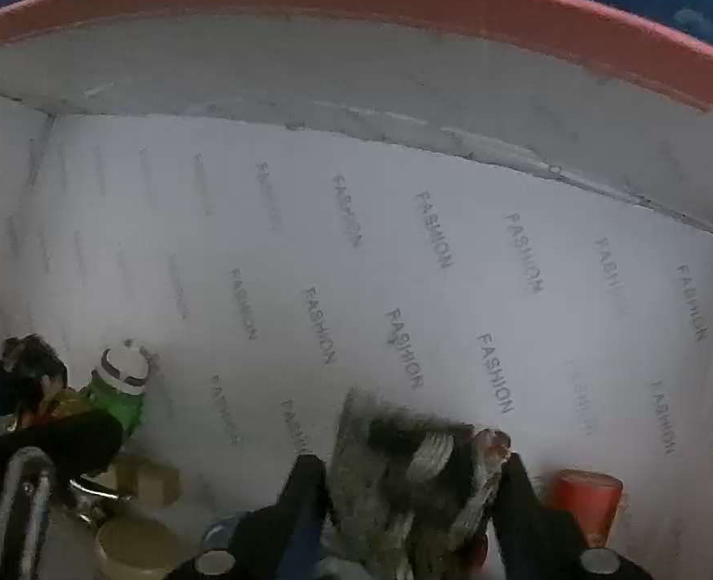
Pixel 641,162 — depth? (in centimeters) 9.2
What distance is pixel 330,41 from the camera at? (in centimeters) 8.3
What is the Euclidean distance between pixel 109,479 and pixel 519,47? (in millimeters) 177
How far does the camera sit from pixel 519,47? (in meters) 0.064
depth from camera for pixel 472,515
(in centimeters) 9.1
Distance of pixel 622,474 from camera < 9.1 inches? yes
